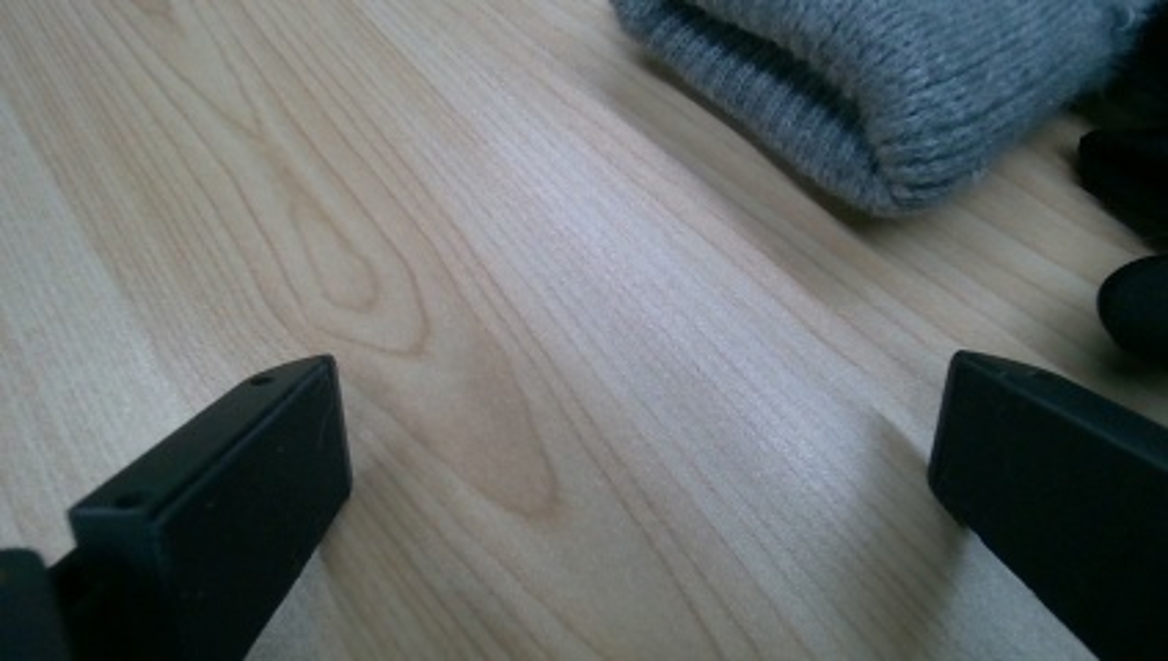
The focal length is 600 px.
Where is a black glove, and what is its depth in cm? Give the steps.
Location: (1136, 296)
Opposite edges: (1132, 263), (1132, 351)
Span in pixels = 351 - 263 = 88 px
Real span: about 1.4 cm
Depth = focal length * real span / span in pixels = 600 * 1.4 / 88 = 9.5 cm
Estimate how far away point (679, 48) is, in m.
0.127
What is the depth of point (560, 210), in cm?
12.0
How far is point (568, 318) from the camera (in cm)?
10.9
